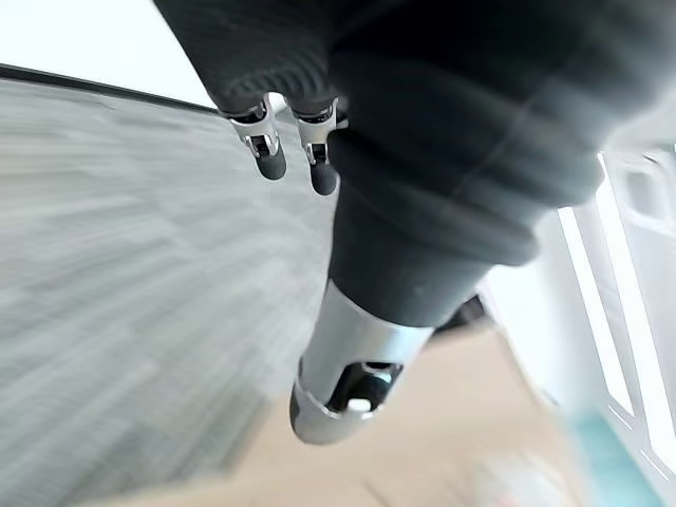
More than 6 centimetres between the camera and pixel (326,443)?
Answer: Yes.
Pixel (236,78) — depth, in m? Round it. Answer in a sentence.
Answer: From the lens, pixel (236,78) is about 0.09 metres away.
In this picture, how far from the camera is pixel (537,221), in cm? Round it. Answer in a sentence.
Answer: The distance from the camera to pixel (537,221) is 6 centimetres.
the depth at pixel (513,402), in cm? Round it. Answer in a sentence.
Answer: In this image, the depth of pixel (513,402) is roughly 16 centimetres.
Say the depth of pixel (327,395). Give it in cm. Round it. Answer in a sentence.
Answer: From the viewpoint of this photo, pixel (327,395) is 8 centimetres away.
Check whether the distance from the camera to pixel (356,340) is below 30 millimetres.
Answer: No.
